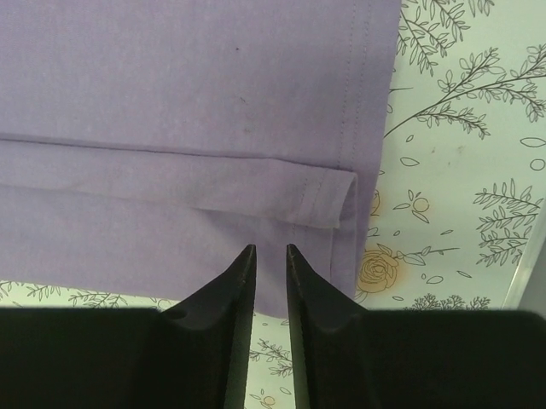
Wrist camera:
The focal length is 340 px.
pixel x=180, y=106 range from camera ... 165 mm
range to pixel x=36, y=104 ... 173 mm
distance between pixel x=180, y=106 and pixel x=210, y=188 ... 43 mm
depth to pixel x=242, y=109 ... 162 mm
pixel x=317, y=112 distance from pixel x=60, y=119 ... 134 mm
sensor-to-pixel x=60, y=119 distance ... 174 mm
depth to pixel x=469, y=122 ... 155 mm
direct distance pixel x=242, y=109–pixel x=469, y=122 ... 107 mm
